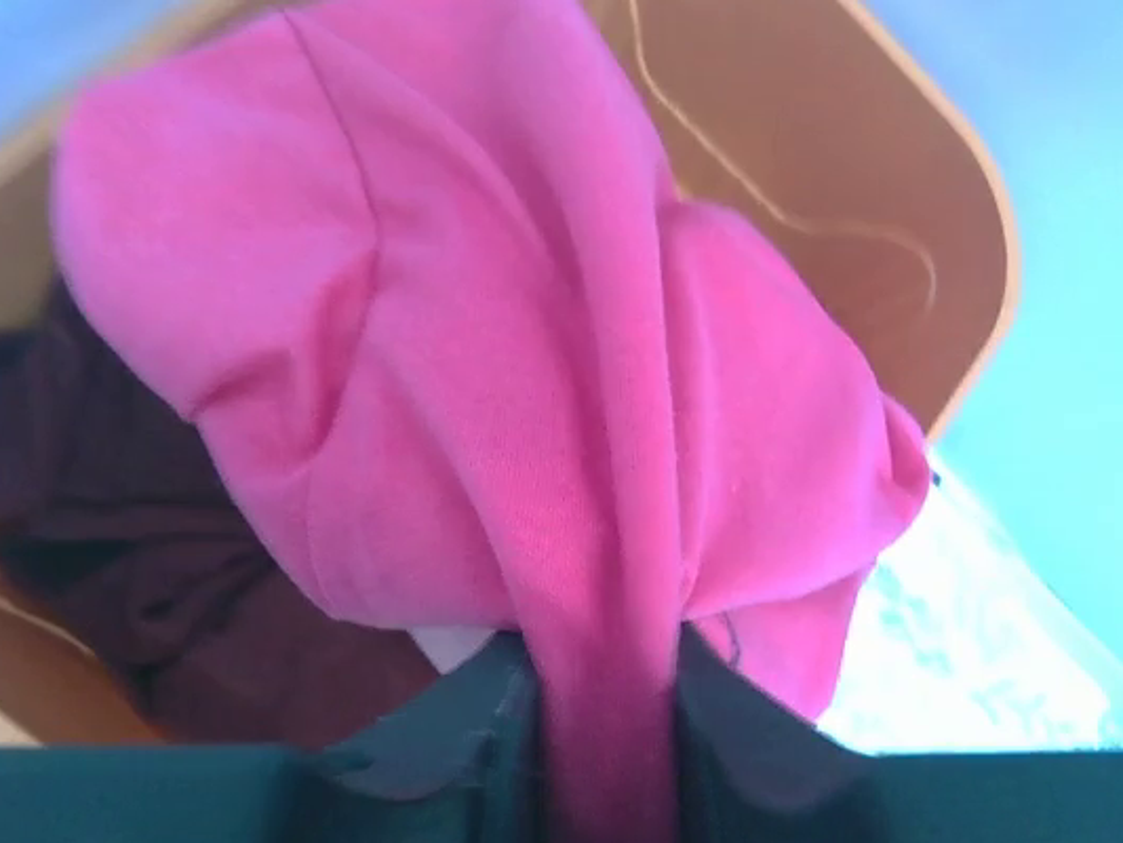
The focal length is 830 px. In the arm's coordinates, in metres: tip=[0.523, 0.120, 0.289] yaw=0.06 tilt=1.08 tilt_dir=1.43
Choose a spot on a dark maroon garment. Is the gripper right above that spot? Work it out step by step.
Dark maroon garment: pixel (108, 511)
Going straight down, the gripper lands at: (601, 613)
Error right in the picture ≈ -0.116 m
Error up in the picture ≈ 0.039 m
Picture right, in the arm's axes = (cos(yaw), sin(yaw)) = (cos(0.06), sin(0.06)) = (0.998, 0.060)
Picture up, in the arm's axes = (-sin(yaw), cos(yaw)) = (-0.060, 0.998)
Move = error right * picture right + error up * picture up = -0.116 * (0.998, 0.060) + 0.039 * (-0.060, 0.998) = (-0.118, 0.032) m
Target = tip + move = (0.523, 0.120) + (-0.118, 0.032) = (0.405, 0.152) m
Distance to move = sqrt((-0.118)^2 + 0.032^2) = 0.122 m
Lined up (within 0.02 m)? 0.122 >= 0.02, so no
